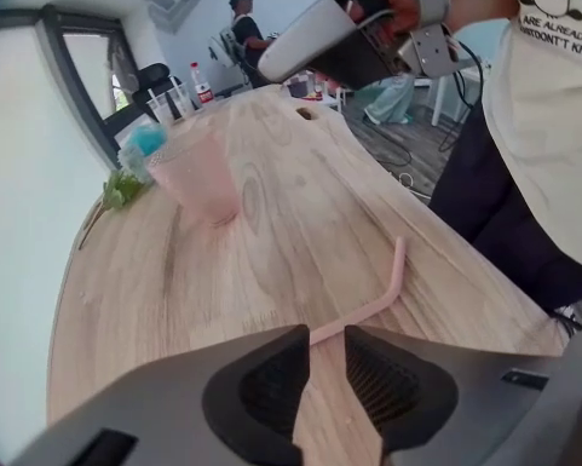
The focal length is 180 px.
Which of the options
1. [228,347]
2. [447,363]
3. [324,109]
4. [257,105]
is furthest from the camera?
[257,105]

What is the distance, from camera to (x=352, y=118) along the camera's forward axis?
195.5cm

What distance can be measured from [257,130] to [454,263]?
0.443 m

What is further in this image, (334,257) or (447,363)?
(334,257)

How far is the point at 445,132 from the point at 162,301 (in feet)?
8.463

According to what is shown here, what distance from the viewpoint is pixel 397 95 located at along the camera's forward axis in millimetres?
1482

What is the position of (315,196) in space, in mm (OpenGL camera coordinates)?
(29, 44, -217)

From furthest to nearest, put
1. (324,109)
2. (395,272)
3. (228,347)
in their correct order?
(324,109), (395,272), (228,347)

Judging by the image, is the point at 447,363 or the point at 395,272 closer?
the point at 447,363

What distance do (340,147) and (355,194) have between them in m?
0.120

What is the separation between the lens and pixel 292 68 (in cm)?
11.0

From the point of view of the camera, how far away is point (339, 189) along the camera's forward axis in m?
0.216

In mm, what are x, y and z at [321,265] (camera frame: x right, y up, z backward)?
(27, -30, -162)

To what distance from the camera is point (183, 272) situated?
0.193 metres

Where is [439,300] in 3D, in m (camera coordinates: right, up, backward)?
(0.120, -0.058, -0.114)

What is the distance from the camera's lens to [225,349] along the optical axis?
0.253ft

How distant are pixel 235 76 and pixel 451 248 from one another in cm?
273.1

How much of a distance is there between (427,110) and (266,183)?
3026mm

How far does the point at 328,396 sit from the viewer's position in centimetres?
10.1

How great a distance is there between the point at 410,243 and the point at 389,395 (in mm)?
135

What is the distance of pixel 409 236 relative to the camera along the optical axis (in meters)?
0.155

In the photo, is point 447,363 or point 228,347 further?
point 228,347

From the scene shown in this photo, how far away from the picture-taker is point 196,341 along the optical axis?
5.68 inches
